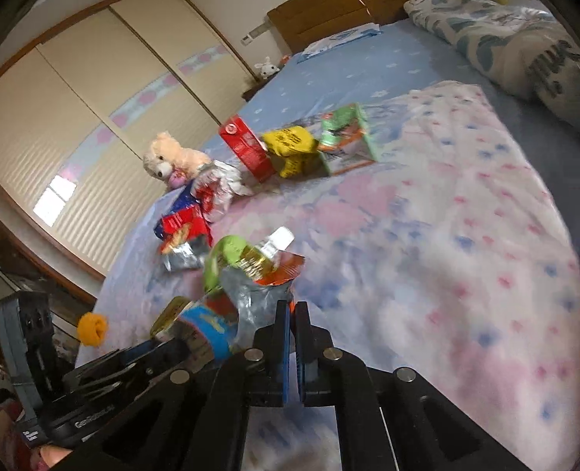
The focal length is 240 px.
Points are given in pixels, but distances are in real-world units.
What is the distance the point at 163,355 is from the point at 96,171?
1.544 metres

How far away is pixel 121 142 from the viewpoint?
47.68 inches

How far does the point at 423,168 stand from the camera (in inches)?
6.43

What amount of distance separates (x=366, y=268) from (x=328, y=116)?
18.6 centimetres

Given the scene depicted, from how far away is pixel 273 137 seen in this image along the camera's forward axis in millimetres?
221

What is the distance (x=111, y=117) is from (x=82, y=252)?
0.913 meters

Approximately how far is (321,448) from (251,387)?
0.067 meters

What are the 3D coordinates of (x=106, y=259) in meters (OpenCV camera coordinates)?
(-1.134, 0.137, 1.151)

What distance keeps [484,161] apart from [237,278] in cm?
19.8

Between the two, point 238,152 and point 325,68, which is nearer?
point 238,152

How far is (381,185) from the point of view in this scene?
7.01 inches

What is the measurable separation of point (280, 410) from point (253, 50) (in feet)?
8.837

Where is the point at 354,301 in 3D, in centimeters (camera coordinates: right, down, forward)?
(3.8, 3.8, 13.3)

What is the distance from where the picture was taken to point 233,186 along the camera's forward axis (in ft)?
0.877

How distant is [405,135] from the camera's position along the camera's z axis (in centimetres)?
20.0

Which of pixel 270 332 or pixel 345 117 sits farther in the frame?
pixel 345 117

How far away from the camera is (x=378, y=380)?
0.223 ft

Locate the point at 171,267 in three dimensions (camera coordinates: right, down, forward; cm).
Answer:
(-13.1, 3.4, 24.0)

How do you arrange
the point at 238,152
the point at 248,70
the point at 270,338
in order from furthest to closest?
the point at 248,70, the point at 238,152, the point at 270,338

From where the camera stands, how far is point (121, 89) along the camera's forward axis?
1.155 meters

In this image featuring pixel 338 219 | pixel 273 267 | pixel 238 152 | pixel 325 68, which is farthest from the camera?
pixel 325 68

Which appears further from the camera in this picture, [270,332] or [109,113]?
[109,113]

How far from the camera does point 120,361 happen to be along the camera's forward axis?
142 millimetres
